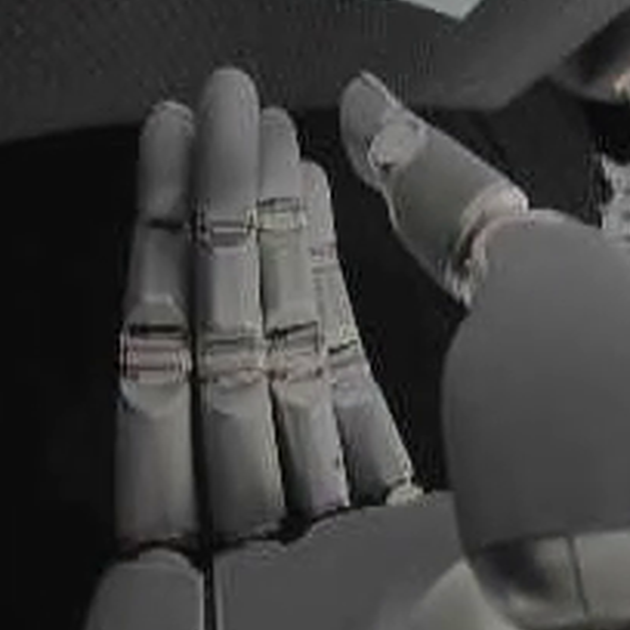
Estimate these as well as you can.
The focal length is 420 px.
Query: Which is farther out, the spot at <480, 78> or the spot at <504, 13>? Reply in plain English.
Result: Between the spot at <480, 78> and the spot at <504, 13>, the greater distance from the camera belongs to the spot at <480, 78>.
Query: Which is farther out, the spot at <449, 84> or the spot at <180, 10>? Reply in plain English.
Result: Between the spot at <449, 84> and the spot at <180, 10>, the greater distance from the camera belongs to the spot at <449, 84>.
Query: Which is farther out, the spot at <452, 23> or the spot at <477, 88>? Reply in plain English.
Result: Between the spot at <452, 23> and the spot at <477, 88>, the greater distance from the camera belongs to the spot at <477, 88>.
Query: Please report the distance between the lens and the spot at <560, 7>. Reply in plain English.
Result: Along the camera's viewing axis, the spot at <560, 7> is 42.5 cm out.
